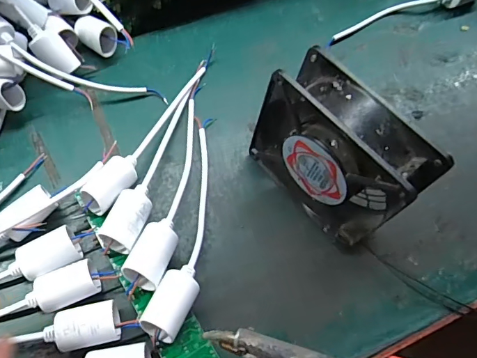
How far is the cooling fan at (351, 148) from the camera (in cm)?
31.5
